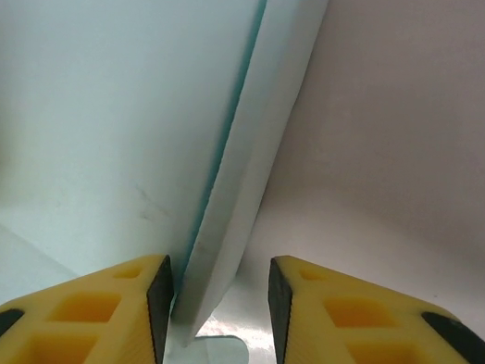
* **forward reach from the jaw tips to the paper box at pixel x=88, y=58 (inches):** 1.2
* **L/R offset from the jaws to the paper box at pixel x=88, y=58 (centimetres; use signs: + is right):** -3.7
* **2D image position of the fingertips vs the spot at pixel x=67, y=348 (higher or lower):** higher
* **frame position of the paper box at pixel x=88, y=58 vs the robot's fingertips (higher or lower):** higher
